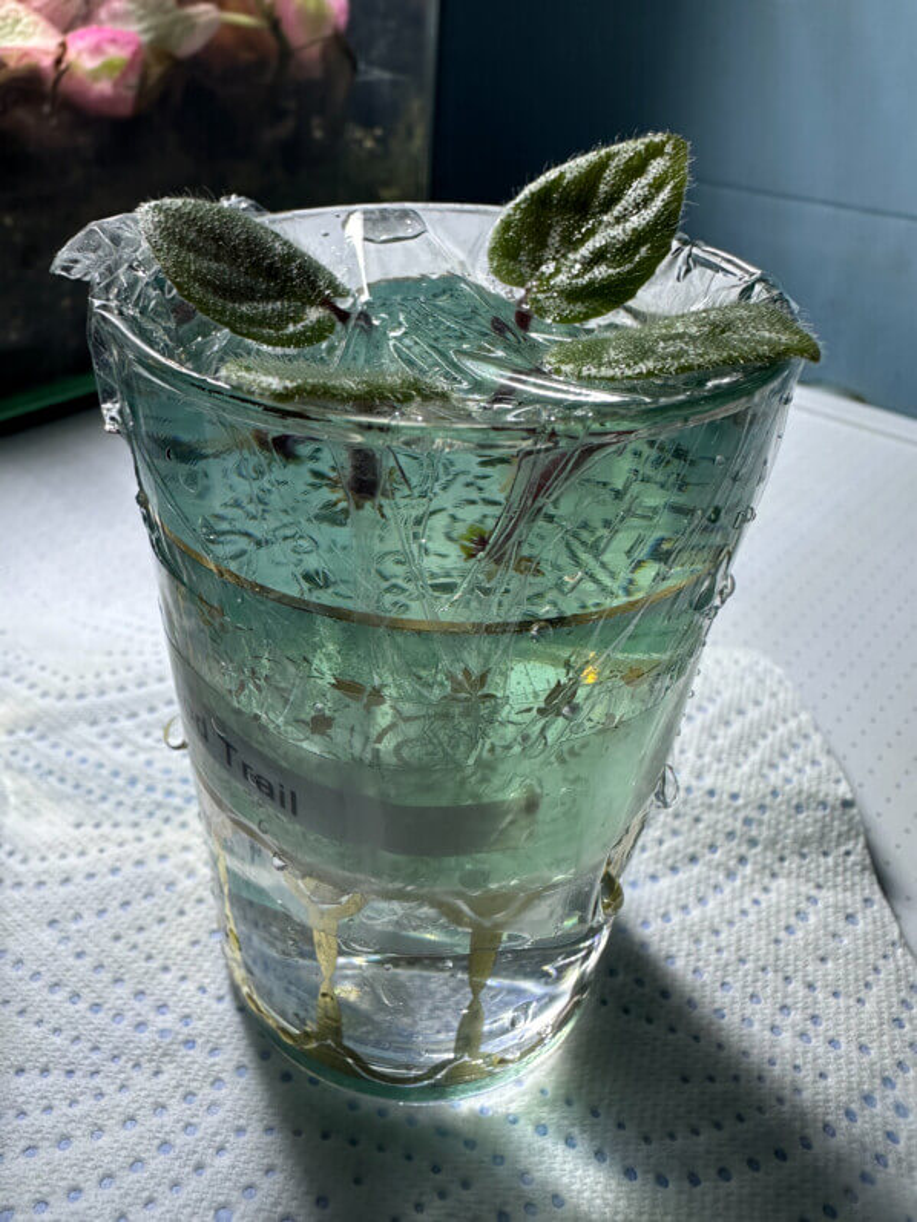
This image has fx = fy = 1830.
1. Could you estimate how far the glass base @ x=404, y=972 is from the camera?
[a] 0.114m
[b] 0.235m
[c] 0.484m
b
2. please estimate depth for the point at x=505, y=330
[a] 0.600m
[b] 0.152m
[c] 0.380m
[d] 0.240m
d
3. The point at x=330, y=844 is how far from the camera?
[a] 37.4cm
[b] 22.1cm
b
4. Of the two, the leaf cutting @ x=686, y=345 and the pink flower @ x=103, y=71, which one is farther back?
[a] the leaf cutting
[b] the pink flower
b
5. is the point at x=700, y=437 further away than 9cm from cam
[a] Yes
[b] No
a
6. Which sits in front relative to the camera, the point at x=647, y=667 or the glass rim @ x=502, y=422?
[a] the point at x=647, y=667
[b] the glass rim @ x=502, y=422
b
